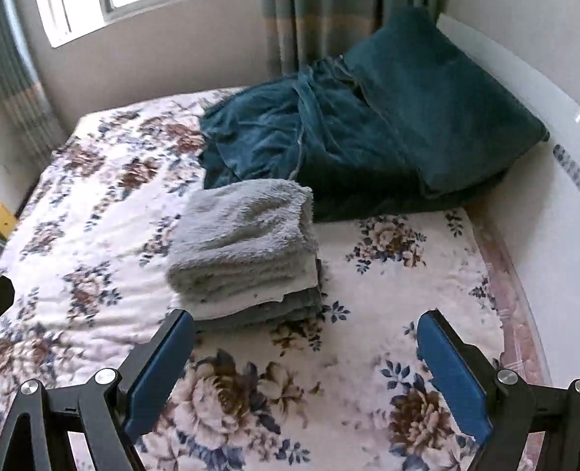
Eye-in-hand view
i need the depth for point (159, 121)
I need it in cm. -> Around 123.4 centimetres.
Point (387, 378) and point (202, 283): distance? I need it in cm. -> Around 43.7 centimetres.
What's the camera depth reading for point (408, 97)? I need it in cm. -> Around 78.3 centimetres.
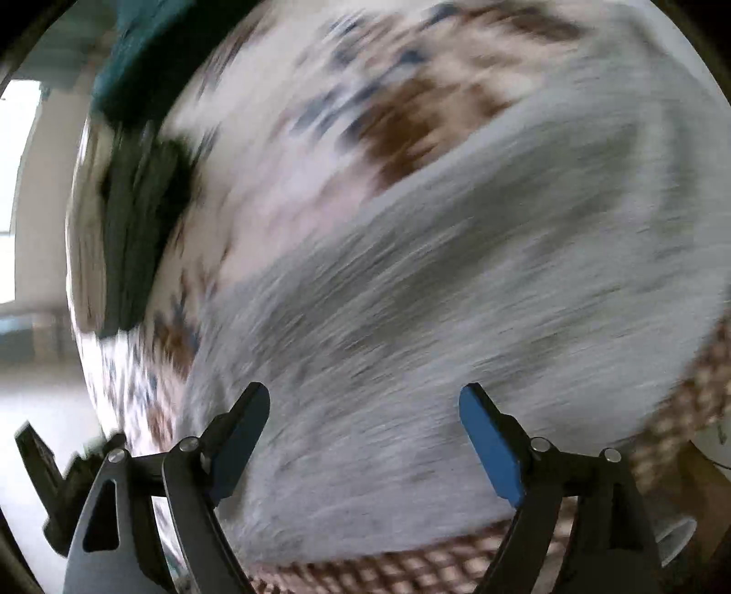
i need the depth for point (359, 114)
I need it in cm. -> Around 22.3 centimetres.
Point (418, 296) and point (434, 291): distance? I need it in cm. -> Around 1.1 centimetres.
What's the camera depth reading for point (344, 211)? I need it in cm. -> Around 22.9 centimetres.
